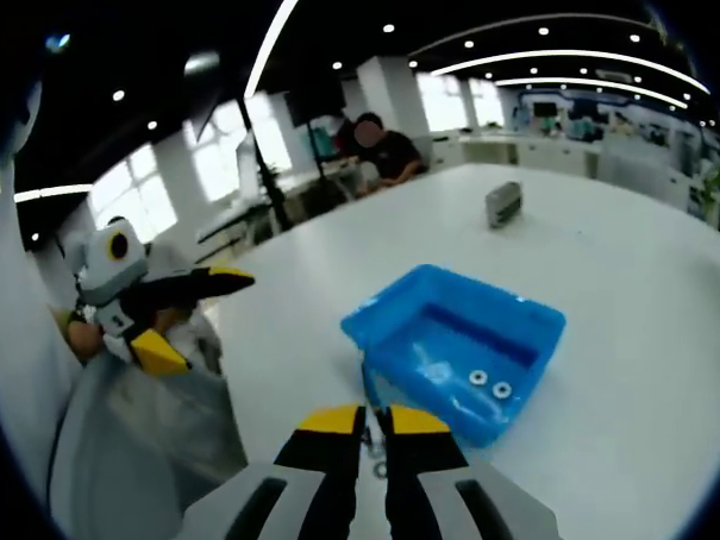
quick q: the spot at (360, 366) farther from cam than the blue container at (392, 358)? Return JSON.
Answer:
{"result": true}
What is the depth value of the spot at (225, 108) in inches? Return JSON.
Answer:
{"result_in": 117.8}
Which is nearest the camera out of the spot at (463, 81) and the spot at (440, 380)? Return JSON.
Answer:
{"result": "spot at (440, 380)"}
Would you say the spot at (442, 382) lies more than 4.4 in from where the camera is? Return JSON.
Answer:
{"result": true}
